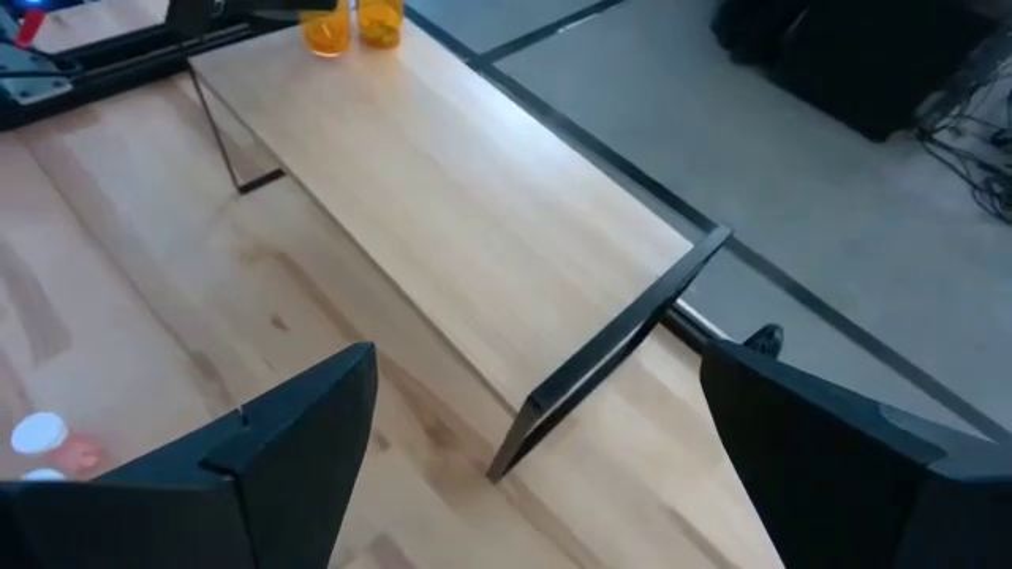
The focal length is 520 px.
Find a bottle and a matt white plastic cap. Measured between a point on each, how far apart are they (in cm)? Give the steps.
Bottle: pixel (324, 24), depth ≈ 40.3 cm
Matt white plastic cap: pixel (40, 432), depth ≈ 32.4 cm
Offset in the image plane ≈ 33.6 cm
Depth offset = 40.3 − 32.4 = 7.9 cm
Total distance = √(offset in the image plane² + depth offset²) = √(33.6² + 7.9²) = 34.5 cm
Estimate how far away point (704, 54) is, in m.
2.433
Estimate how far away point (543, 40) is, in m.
2.291
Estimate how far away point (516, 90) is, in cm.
205.6
